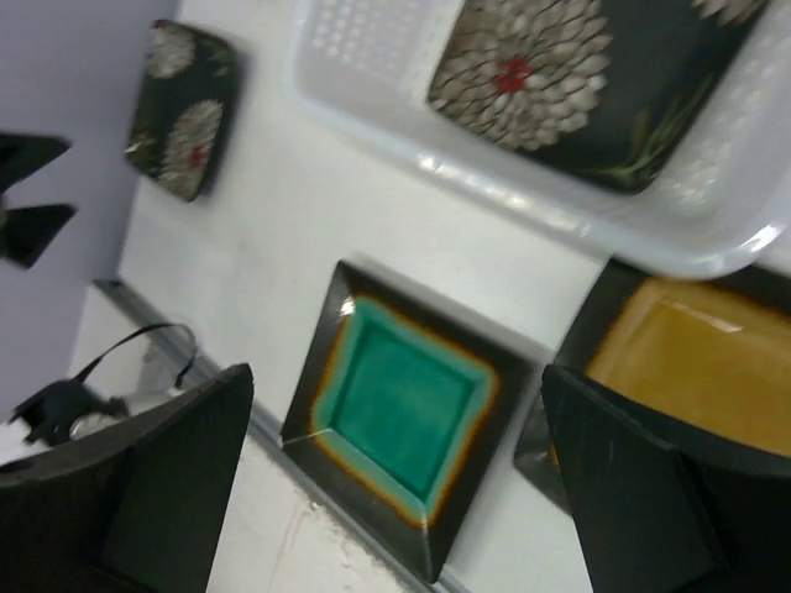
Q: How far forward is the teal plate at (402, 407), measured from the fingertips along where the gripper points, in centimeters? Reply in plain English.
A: Along where the gripper points, the separation between its tips and the teal plate at (402, 407) is 13 cm.
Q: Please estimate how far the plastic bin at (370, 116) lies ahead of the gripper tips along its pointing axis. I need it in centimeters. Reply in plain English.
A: Projected onto the approach axis, the distance from the fingertips to the plastic bin at (370, 116) comes to 26 cm.
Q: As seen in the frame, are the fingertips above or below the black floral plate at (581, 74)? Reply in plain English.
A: The fingertips appear below the black floral plate at (581, 74) in the frame.
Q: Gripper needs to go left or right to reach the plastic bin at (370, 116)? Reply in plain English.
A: Horizontally, the plastic bin at (370, 116) is offset from the gripper to the left.
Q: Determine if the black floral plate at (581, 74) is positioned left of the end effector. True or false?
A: false
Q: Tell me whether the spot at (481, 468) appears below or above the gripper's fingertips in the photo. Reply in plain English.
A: The spot at (481, 468) appears below the gripper's fingertips in the photo.
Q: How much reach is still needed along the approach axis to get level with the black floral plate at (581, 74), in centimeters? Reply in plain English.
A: Depth-wise, along the approach, the black floral plate at (581, 74) lies in front of the fingers by 26 cm.
